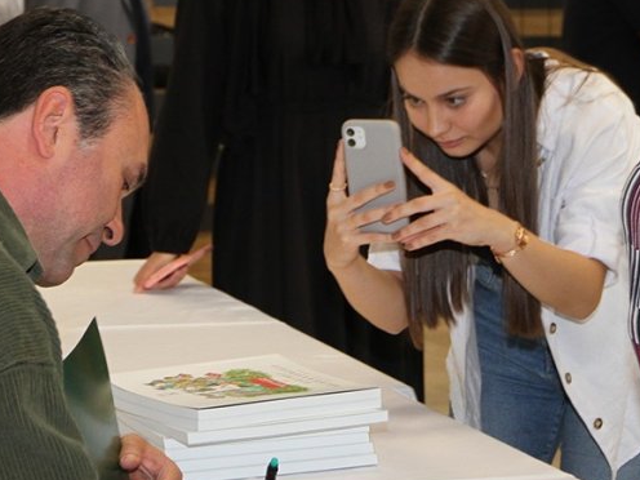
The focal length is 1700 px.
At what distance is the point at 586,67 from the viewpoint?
2.68 meters

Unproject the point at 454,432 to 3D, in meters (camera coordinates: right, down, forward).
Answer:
(0.18, 0.25, 2.23)

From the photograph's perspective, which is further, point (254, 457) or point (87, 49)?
point (254, 457)

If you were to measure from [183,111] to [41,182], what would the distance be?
76.0 inches

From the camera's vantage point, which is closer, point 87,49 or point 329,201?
point 87,49

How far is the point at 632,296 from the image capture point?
1.91 metres

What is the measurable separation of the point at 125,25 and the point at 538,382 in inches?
89.7

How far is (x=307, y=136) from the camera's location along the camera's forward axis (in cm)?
354

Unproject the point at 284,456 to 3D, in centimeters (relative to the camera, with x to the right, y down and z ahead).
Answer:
(-4, 25, 203)

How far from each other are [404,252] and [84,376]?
99 centimetres

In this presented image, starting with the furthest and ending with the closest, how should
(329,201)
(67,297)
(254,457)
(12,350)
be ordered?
(67,297) → (329,201) → (254,457) → (12,350)

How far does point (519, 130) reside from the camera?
102 inches

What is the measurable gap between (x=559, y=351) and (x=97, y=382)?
0.98 meters

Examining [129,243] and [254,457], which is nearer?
[254,457]

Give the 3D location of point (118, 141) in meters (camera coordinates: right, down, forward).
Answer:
(-0.19, -0.09, 1.60)

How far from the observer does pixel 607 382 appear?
2.53 metres

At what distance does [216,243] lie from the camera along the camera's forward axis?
142 inches

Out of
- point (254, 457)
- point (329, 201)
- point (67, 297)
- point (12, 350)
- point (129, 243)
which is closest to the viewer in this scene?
point (12, 350)

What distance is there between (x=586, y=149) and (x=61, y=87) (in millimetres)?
1164

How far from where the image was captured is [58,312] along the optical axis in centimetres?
295

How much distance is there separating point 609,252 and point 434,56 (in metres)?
0.39

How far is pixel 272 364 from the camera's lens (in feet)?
7.62

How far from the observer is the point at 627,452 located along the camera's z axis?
8.33 feet
